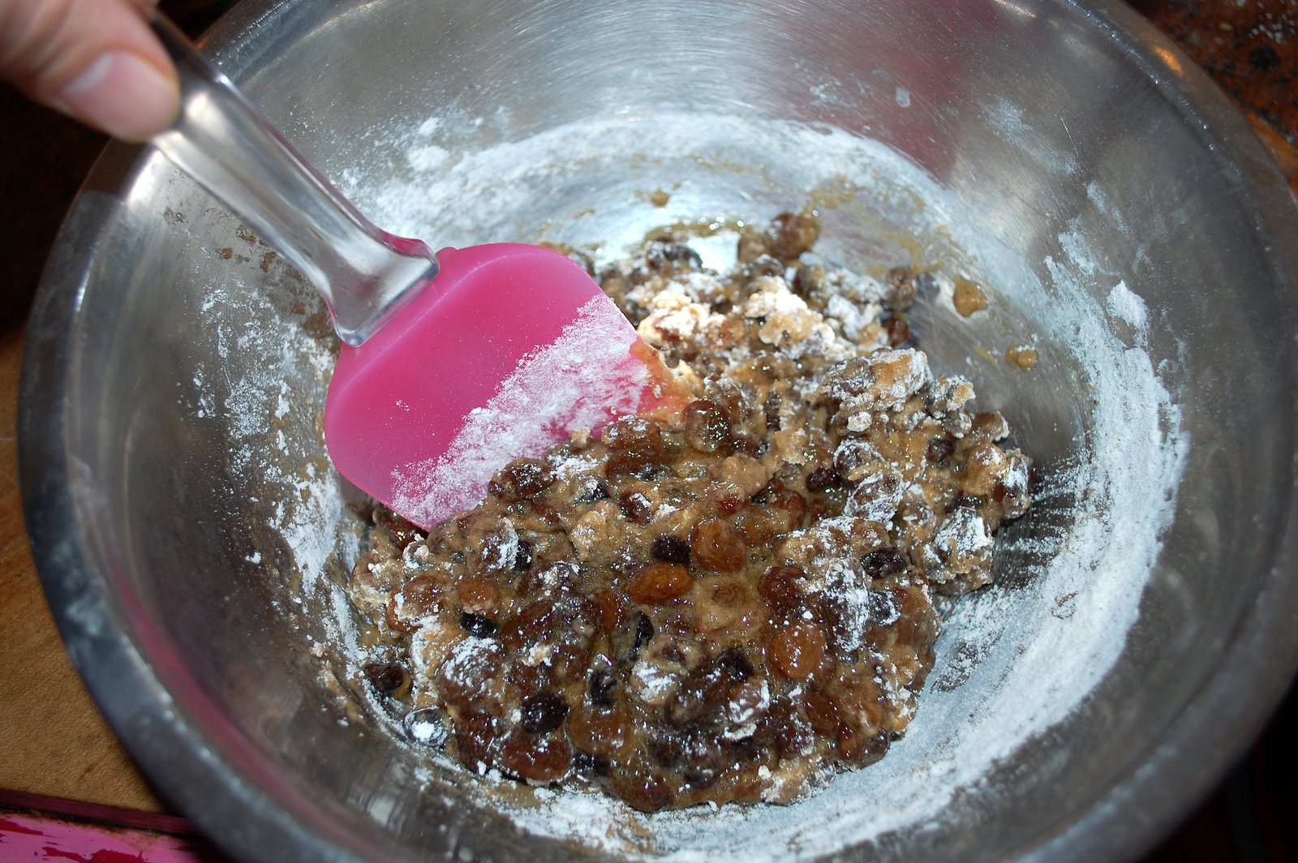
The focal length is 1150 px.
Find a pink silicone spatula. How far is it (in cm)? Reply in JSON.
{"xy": [419, 319], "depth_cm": 25.4}
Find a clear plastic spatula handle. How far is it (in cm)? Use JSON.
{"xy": [287, 199], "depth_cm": 22.5}
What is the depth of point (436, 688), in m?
0.25
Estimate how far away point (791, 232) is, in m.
0.32
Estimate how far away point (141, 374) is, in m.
0.23
